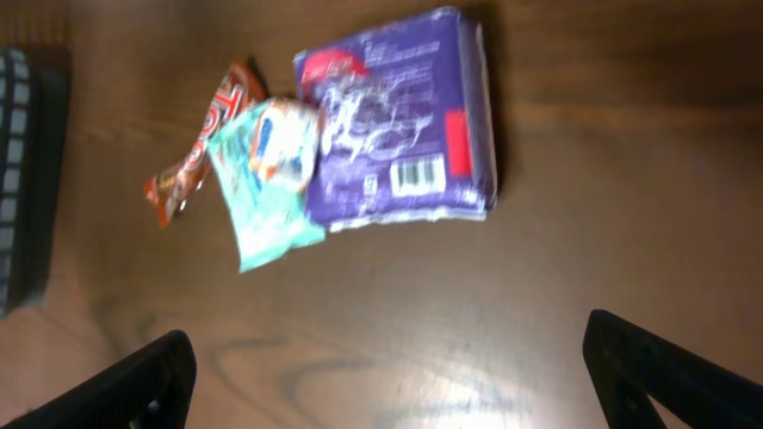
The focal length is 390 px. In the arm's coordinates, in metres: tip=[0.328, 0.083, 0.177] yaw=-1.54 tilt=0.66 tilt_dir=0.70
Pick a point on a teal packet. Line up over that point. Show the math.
Teal packet: pixel (264, 147)
Going straight down, the gripper lands at: (498, 282)
Gap right in the image ≈ -0.131 m
Gap up in the image ≈ 0.088 m
Image right, in the arm's axes = (cos(yaw), sin(yaw)) = (cos(-1.54), sin(-1.54)) = (0.031, -1.000)
Image up, in the arm's axes = (-sin(yaw), cos(yaw)) = (1.000, 0.031)
Move = gap right * image right + gap up * image up = -0.131 * (0.031, -1.000) + 0.088 * (1.000, 0.031) = (0.084, 0.134) m
Goal = tip + move = (0.328, 0.083) + (0.084, 0.134) = (0.412, 0.217) m
Distance to move = sqrt(0.084^2 + 0.134^2) = 0.158 m
Already lined up (within 0.02 m)? 0.158 >= 0.02, so no
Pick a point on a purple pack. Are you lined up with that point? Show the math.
Purple pack: pixel (396, 79)
Going straight down, the gripper lands at: (498, 282)
Gap right in the image ≈ -0.049 m
Gap up in the image ≈ 0.128 m
Image right, in the arm's axes = (cos(yaw), sin(yaw)) = (cos(-1.54), sin(-1.54)) = (0.031, -1.000)
Image up, in the arm's axes = (-sin(yaw), cos(yaw)) = (1.000, 0.031)
Move = gap right * image right + gap up * image up = -0.049 * (0.031, -1.000) + 0.128 * (1.000, 0.031) = (0.126, 0.053) m
Goal = tip + move = (0.328, 0.083) + (0.126, 0.053) = (0.454, 0.136) m
Distance to move = sqrt(0.126^2 + 0.053^2) = 0.137 m
Lined up (within 0.02 m)? 0.137 >= 0.02, so no
